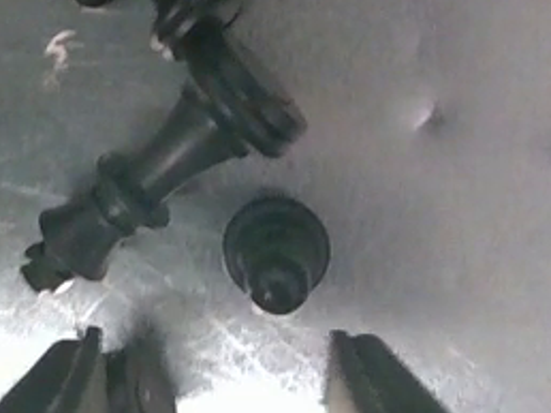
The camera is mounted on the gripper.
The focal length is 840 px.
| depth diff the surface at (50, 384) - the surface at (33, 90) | -46 millimetres |
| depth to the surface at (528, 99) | 126 millimetres |
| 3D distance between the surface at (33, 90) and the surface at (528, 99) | 74 millimetres |
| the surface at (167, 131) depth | 115 millimetres |
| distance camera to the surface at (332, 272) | 131 millimetres |
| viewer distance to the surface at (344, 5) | 123 millimetres |
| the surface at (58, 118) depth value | 125 millimetres |
